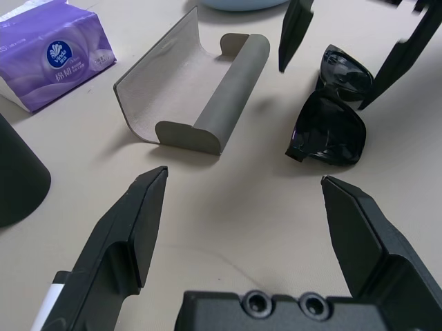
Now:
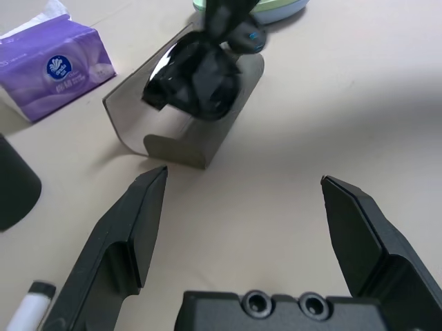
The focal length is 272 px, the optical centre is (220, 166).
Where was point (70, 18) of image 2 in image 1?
[66, 2]
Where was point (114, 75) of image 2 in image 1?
[114, 62]
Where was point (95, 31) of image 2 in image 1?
[95, 15]
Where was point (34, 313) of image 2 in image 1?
hidden
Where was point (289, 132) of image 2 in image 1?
hidden
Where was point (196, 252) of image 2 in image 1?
[218, 238]
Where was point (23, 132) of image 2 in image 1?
[22, 122]
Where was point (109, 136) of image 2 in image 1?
[118, 124]
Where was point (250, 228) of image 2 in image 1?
[271, 213]
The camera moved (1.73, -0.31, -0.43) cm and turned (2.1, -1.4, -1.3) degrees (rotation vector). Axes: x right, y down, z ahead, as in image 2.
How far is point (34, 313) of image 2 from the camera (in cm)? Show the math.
In image 1: hidden, so can't triangulate
Depth by eye ≈ 14.9 cm
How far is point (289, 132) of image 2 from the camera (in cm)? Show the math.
In image 1: hidden, so can't triangulate
Depth by eye ≈ 24.1 cm
